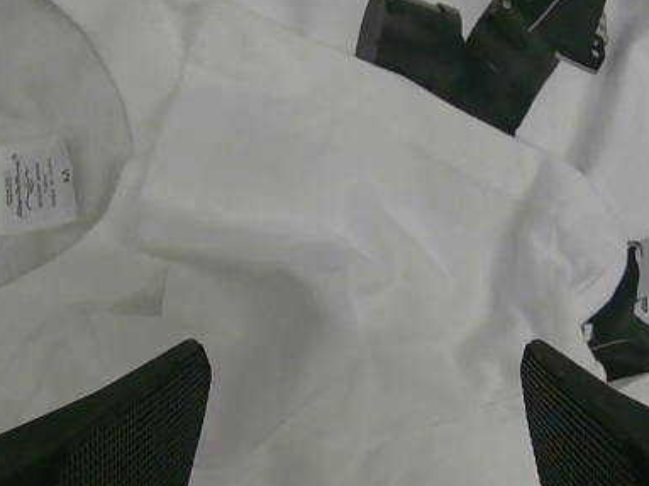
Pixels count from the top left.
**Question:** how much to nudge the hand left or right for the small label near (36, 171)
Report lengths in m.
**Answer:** left by 0.109m

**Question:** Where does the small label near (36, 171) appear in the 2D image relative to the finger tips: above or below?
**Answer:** above

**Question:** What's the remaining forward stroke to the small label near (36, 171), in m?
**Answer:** 0.082m

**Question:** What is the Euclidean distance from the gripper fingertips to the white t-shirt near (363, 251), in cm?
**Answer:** 10.2cm

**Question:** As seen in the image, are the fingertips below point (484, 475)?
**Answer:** no

